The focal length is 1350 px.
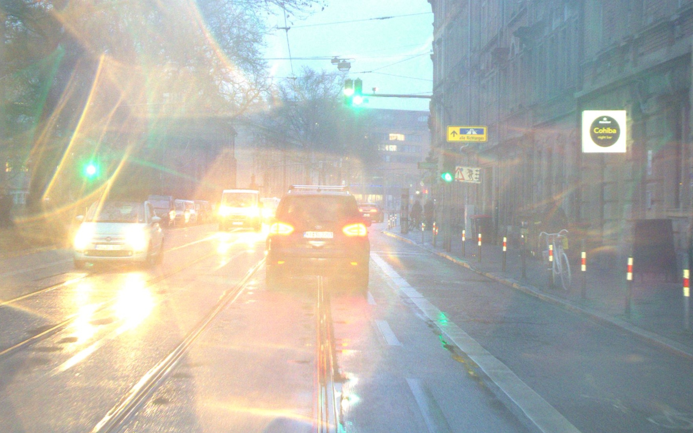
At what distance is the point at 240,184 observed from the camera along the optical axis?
2300cm

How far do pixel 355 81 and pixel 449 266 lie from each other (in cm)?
690

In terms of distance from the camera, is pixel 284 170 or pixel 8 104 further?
pixel 8 104

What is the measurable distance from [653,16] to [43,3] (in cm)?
1660

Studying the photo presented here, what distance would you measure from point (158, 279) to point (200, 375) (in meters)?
17.2

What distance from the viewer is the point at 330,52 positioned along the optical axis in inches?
1770

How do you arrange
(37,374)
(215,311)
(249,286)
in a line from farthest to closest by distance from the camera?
(249,286) > (215,311) > (37,374)

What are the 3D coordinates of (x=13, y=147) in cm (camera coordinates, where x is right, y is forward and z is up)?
(-1690, 6821, 350)

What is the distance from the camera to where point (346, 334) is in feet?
74.9

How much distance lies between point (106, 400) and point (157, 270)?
1879 cm

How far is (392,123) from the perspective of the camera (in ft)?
149

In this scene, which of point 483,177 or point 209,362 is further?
point 483,177

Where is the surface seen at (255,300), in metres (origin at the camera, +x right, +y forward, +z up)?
(-1.53, 22.72, -1.41)

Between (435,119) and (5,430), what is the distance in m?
37.1

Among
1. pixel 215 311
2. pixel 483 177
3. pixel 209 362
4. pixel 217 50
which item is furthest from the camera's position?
pixel 217 50

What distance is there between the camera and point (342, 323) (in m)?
22.9

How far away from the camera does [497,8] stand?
4466 cm

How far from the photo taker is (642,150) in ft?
95.6

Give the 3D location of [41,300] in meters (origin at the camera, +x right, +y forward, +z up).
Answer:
(-4.43, 19.53, -1.21)

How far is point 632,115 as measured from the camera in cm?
2919

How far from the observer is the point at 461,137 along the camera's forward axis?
45.2 metres

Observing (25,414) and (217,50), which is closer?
(25,414)

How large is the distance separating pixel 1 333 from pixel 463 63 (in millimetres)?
31919
